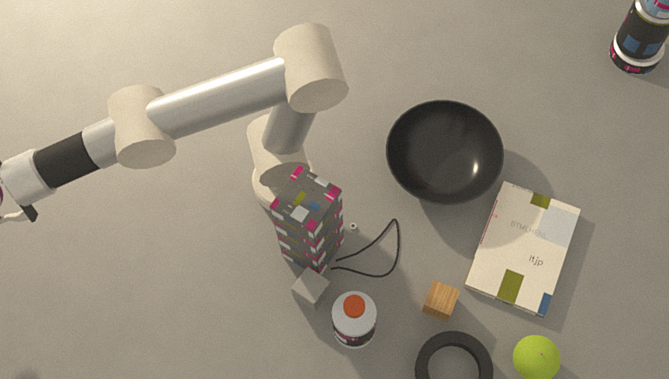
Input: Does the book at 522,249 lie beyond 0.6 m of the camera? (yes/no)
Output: yes
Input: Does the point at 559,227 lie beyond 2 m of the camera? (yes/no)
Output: no
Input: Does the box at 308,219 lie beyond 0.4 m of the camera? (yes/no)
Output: yes
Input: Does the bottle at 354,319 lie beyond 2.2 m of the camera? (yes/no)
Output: no
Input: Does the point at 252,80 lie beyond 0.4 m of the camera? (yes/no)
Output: yes
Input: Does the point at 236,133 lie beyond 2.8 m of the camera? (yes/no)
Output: no
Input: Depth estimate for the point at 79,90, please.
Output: It's roughly 1.36 m from the lens.
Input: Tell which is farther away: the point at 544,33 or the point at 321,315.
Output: The point at 544,33 is more distant.
